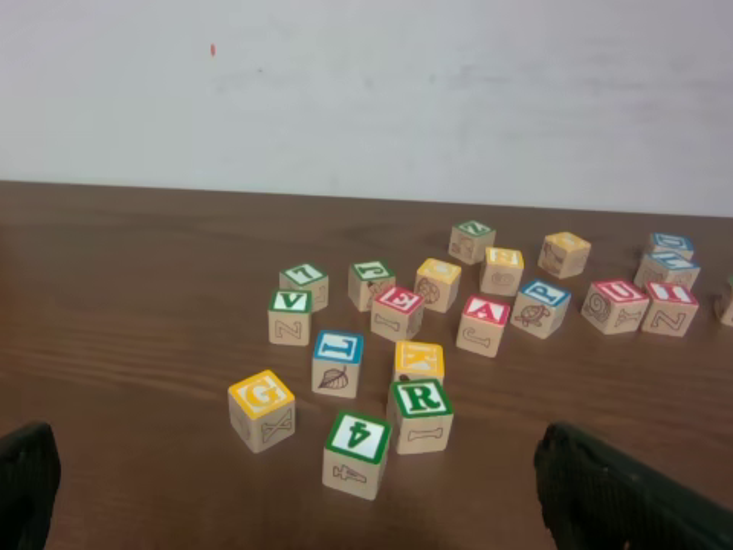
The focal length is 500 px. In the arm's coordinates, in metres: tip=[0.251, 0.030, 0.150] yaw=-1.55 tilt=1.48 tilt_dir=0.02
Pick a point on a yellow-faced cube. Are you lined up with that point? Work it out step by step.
Yellow-faced cube: pixel (567, 249)
Going straight down, the gripper lands: below the image
Offset right in the image ≈ 0.245 m
Offset up in the image ≈ 0.322 m
Image right, in the arm's axes = (cos(yaw), sin(yaw)) = (cos(-1.55), sin(-1.55)) = (0.021, -1.000)
Image up, in the arm's axes = (-sin(yaw), cos(yaw)) = (1.000, 0.021)
Move = offset right × image right + offset up × image up = 0.245 × (0.021, -1.000) + 0.322 × (1.000, 0.021) = (0.327, -0.238) m
Target = tip + move = (0.251, 0.030) + (0.327, -0.238) = (0.578, -0.208) m
Distance to move = √(0.327² + (-0.238)²) = 0.404 m
Lined up (within 0.02 m)? 0.404 ≥ 0.02, so no
